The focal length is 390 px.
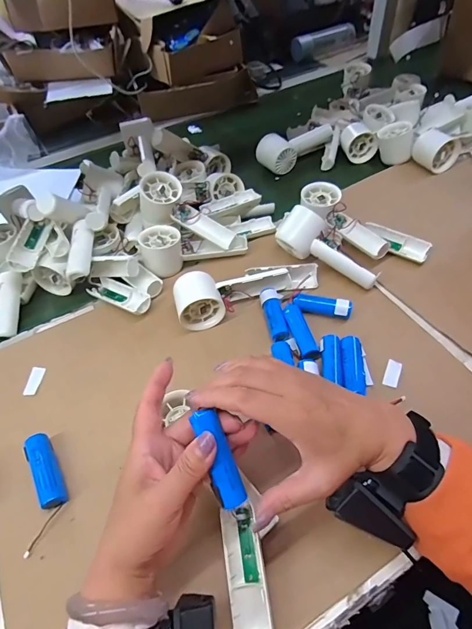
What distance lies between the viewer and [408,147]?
0.668 metres

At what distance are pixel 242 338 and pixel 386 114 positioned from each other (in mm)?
554

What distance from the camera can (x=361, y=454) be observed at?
0.287 meters

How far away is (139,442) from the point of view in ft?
0.961

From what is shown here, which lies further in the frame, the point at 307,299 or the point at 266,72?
the point at 266,72

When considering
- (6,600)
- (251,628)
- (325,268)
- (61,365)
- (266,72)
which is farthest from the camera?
(266,72)

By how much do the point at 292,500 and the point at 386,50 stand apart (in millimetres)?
1138

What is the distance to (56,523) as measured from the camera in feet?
1.205

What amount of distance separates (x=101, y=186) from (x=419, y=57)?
0.878m

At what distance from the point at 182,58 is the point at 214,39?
80 millimetres

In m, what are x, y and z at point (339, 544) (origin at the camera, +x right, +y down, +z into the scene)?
(0.090, 0.201, 0.338)

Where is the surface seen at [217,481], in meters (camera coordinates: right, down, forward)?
(-0.013, 0.123, 0.285)

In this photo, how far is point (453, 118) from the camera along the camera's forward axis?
2.249 ft

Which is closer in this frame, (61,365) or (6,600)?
(6,600)

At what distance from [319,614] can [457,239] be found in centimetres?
60.7

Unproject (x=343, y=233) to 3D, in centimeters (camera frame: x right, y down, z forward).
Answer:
(15.4, -11.6, 55.6)

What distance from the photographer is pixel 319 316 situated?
48.9 cm

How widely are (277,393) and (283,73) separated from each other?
104.8 cm

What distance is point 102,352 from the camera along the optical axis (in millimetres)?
485

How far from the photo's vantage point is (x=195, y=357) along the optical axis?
18.07 inches

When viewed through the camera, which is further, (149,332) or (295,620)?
(149,332)

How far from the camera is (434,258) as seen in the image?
700 mm

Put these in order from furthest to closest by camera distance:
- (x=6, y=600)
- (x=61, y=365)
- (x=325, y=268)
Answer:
(x=325, y=268)
(x=61, y=365)
(x=6, y=600)
